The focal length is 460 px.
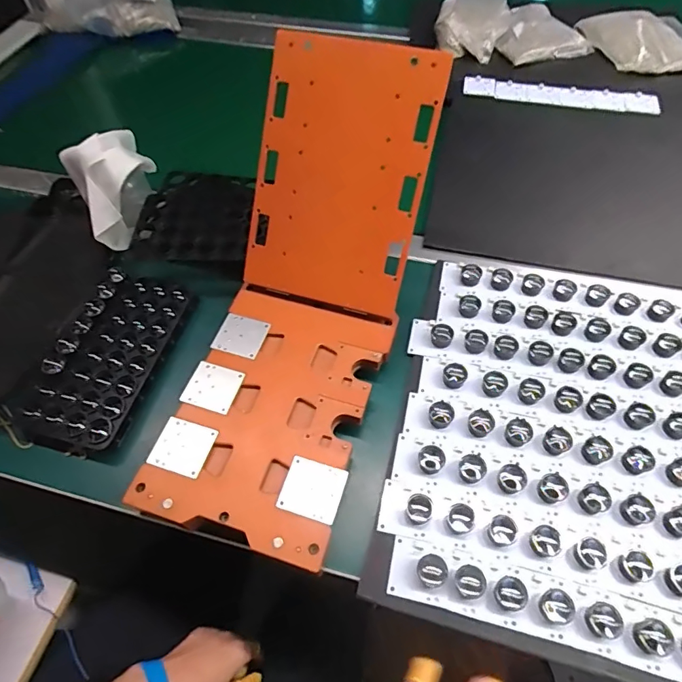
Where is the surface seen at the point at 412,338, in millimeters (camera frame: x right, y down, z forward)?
(75, -2, 490)

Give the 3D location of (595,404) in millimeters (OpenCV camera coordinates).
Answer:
(238, 60, 434)

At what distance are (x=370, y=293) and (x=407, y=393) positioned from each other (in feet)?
0.343

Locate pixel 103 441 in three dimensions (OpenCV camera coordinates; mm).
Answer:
(-216, 91, 423)

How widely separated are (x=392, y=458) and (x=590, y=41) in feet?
2.648

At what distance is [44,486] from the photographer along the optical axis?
423 mm

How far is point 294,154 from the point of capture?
0.439m

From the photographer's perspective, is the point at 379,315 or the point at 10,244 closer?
the point at 379,315

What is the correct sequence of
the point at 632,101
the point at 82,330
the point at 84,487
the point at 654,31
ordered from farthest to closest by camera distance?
the point at 654,31 → the point at 632,101 → the point at 82,330 → the point at 84,487

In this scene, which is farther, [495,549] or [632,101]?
[632,101]

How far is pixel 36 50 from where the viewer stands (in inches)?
32.96

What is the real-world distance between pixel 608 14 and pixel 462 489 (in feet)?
2.847

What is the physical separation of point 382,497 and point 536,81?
0.689 meters

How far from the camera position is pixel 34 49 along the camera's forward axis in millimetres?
832

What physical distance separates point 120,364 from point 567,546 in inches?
17.18

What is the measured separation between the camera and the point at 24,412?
0.433 meters

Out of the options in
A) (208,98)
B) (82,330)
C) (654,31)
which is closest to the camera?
(82,330)

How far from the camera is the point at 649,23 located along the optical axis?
781mm

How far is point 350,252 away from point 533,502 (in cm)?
27.8

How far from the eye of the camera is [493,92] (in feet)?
2.368

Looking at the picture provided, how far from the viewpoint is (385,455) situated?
426mm

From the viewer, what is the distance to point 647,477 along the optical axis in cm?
40.6

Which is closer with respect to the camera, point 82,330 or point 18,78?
point 82,330
